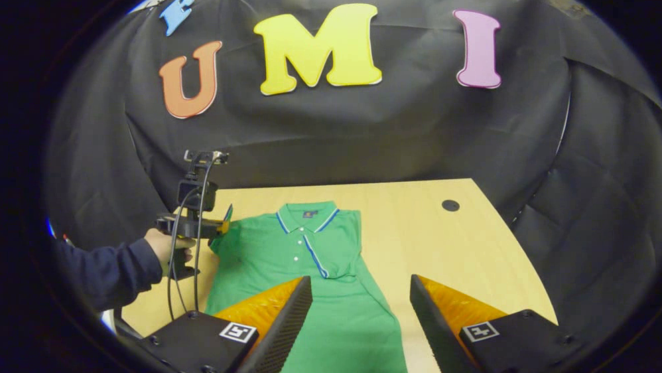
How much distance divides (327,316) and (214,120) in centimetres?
72.2

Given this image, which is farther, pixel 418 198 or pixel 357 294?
pixel 418 198

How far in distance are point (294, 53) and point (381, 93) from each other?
29.0 centimetres

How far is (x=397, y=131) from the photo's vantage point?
595 mm

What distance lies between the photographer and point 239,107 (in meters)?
0.606

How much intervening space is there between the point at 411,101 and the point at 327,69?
260 millimetres

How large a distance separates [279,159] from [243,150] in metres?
0.138

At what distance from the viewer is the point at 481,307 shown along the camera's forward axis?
0.245 feet

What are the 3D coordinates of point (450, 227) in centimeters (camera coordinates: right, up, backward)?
(30.5, -12.1, -48.3)

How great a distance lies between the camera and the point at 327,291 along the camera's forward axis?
377mm

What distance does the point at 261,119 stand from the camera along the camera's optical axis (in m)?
0.624

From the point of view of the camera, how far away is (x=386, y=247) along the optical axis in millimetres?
463

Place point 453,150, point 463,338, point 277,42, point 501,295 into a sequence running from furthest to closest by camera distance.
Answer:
point 453,150
point 277,42
point 501,295
point 463,338

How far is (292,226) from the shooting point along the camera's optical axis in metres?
0.562

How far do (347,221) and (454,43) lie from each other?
654mm

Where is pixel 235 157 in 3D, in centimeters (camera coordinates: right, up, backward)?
(-34.1, 11.5, -70.2)

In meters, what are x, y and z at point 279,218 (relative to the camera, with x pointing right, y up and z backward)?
(-0.149, -0.101, -0.597)

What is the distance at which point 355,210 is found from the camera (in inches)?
23.76

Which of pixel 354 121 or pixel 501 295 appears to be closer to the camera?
pixel 501 295

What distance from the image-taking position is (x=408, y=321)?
0.291m

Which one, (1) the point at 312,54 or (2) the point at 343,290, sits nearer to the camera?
(2) the point at 343,290

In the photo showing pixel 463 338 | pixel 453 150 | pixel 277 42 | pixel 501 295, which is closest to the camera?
pixel 463 338

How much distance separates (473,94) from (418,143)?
25.6cm
